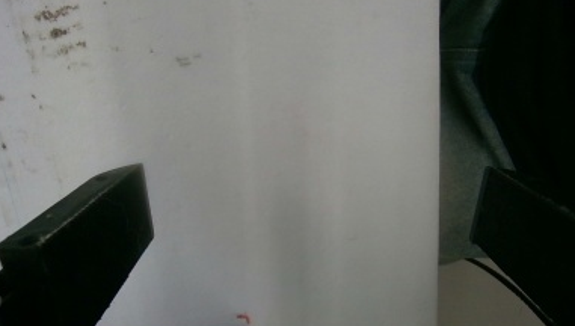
The range from the camera to point column 362, row 73 is 21.1 cm.
Relative to the camera, point column 219, row 67 sits at a depth of 20.9 cm.
In this image, the depth of point column 535, row 279 is roughly 7.5 cm.
The distance between the lens and point column 135, row 230 is 8.5 cm.
The estimated depth of point column 391, row 216 from the camera is 23.1 cm.
Point column 230, row 282 is at a depth of 23.9 cm.
Seen from the camera, point column 2, row 193 lies at a depth of 22.3 cm.
